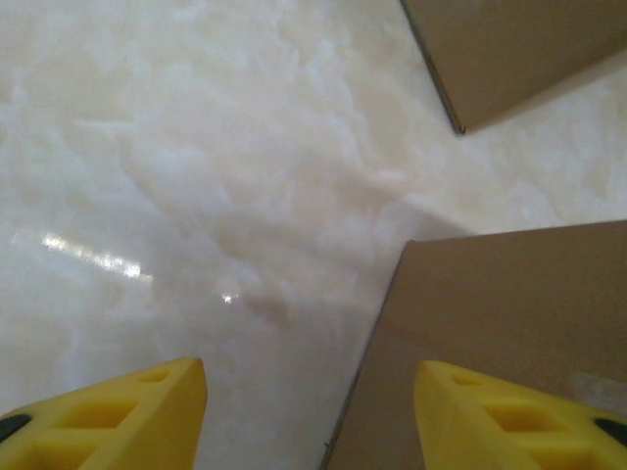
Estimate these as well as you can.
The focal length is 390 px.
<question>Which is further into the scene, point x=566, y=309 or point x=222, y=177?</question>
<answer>Point x=222, y=177.</answer>
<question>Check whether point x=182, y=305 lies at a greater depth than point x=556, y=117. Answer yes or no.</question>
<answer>No.</answer>
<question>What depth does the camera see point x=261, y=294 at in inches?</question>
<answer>6.7 inches.</answer>
